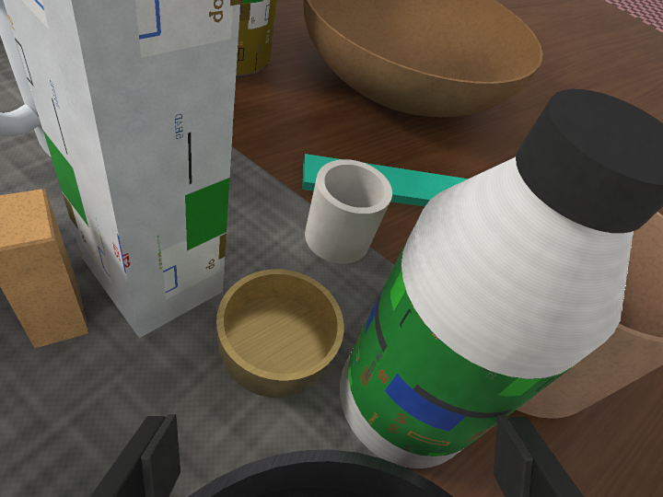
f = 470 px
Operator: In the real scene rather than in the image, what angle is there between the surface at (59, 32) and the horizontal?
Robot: ~90°
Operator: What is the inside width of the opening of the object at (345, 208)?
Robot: ~28 mm
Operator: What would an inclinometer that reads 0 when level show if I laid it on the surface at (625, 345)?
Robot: ~90°
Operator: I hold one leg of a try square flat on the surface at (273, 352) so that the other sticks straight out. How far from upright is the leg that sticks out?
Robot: ~0°
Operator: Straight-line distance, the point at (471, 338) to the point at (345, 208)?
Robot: ~101 mm
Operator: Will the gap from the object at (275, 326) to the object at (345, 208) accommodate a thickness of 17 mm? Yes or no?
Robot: yes
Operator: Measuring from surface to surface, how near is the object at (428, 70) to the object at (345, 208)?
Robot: ~75 mm
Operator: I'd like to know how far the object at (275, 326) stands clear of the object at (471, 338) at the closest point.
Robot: ~5 mm
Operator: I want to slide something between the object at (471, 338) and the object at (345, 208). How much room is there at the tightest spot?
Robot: ~39 mm
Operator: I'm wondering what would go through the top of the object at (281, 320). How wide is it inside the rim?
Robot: ~43 mm
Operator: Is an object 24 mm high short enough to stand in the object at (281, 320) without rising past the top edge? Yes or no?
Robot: no
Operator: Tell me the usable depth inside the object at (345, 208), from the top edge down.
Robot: ~31 mm
